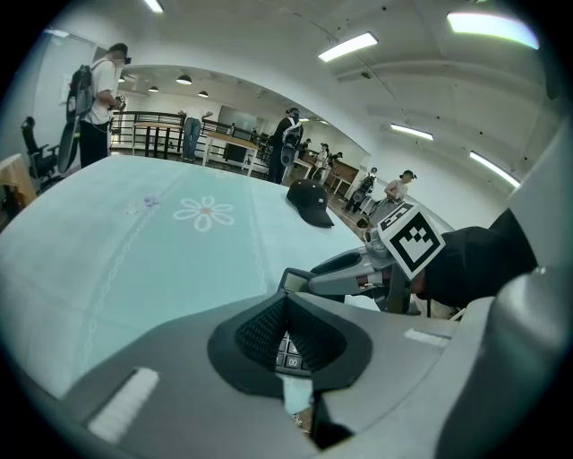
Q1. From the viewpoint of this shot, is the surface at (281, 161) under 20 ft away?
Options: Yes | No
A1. Yes

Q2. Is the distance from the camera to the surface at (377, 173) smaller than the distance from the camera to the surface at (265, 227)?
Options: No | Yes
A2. No

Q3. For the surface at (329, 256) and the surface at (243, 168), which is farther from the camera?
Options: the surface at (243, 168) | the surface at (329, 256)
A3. the surface at (243, 168)

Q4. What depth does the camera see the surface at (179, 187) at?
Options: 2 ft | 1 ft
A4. 1 ft

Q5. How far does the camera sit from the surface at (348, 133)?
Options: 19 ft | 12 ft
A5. 12 ft

